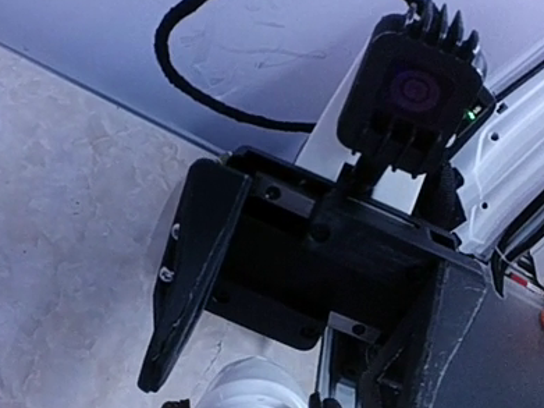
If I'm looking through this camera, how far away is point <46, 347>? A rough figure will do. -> Depth: 33 centimetres.
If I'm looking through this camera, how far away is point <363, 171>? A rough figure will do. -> Depth: 18 centimetres.
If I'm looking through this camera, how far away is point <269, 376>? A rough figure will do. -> Depth: 10 centimetres.
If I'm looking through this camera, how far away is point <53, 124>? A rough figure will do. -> Depth: 49 centimetres.
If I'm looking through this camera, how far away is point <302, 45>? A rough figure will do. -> Depth: 57 centimetres.
